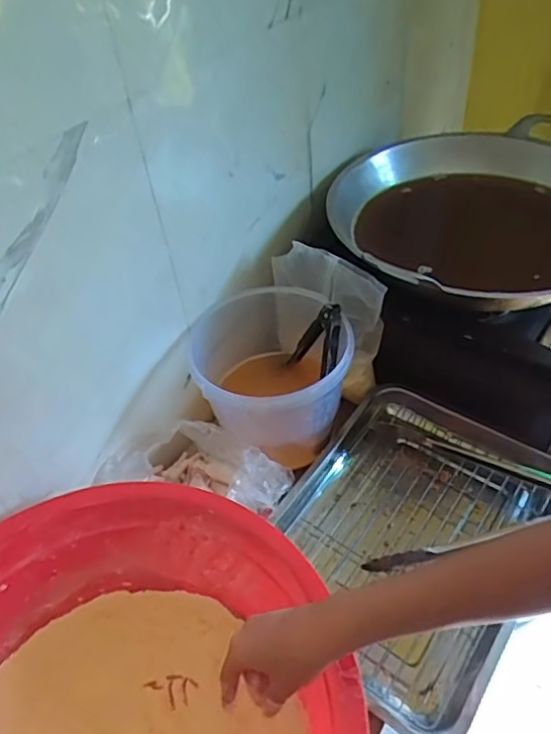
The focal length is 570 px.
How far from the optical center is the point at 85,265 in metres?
0.620

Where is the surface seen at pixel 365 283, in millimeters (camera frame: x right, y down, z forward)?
(114, -105, 714)

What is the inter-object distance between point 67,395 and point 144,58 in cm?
36.6

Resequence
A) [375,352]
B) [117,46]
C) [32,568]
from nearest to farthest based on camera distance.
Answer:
[117,46] → [32,568] → [375,352]

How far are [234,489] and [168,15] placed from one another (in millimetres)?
520

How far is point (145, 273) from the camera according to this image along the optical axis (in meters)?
0.658

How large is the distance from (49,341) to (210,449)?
241 millimetres

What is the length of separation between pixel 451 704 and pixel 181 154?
0.646 metres

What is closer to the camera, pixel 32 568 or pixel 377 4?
pixel 32 568

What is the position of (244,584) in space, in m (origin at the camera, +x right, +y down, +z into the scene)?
(-0.033, 0.234, 0.611)

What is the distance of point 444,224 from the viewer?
921 millimetres

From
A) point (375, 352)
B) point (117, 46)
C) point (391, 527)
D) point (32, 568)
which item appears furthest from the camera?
point (375, 352)

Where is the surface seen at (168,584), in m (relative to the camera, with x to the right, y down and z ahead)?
(-0.125, 0.252, 0.657)

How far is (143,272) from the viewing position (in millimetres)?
656

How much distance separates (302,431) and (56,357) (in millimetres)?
320

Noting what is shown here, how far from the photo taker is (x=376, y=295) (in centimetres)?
70.6

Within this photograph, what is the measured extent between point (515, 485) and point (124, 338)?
1.729 ft

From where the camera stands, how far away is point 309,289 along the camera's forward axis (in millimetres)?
775

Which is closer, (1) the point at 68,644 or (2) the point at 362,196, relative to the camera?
(1) the point at 68,644

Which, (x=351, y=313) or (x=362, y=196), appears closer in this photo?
(x=351, y=313)

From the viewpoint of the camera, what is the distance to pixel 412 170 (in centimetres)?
93.7

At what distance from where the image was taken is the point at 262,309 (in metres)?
0.801

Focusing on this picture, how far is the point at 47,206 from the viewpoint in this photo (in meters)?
0.503
